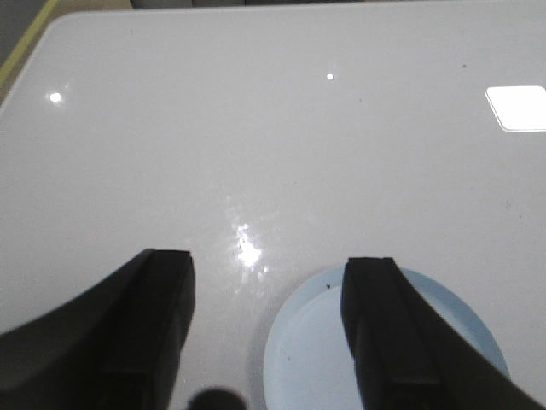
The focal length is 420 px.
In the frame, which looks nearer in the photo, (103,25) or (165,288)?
(165,288)

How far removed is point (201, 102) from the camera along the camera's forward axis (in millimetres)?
550

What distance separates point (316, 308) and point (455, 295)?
0.394 ft

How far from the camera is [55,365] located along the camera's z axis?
0.215 feet

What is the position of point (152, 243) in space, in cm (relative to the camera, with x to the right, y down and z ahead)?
(-12.1, 5.7, 41.7)

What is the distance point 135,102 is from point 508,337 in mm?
490

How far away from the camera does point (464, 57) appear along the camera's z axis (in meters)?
0.595

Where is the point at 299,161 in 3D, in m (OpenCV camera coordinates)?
(0.029, -0.029, 0.481)

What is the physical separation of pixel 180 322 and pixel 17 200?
17.30 inches

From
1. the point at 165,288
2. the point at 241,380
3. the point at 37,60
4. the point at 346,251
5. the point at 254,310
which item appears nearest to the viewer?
the point at 165,288

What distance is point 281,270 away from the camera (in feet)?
1.296

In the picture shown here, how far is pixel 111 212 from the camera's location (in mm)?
443

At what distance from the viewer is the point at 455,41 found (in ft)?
2.032

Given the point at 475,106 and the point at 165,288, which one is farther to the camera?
the point at 475,106

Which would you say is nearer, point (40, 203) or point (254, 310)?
point (254, 310)

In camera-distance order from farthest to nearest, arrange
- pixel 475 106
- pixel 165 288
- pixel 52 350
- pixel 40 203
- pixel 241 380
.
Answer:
pixel 475 106 > pixel 40 203 > pixel 241 380 > pixel 165 288 > pixel 52 350

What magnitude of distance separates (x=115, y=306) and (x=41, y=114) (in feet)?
1.773

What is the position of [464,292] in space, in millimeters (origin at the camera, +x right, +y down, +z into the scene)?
(171, 95, 378)

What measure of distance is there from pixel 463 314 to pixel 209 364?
0.716 feet

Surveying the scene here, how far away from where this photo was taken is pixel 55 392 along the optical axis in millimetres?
65

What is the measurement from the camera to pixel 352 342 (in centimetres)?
10.1

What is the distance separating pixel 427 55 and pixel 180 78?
0.352 meters

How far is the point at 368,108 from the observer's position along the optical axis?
53.5 cm
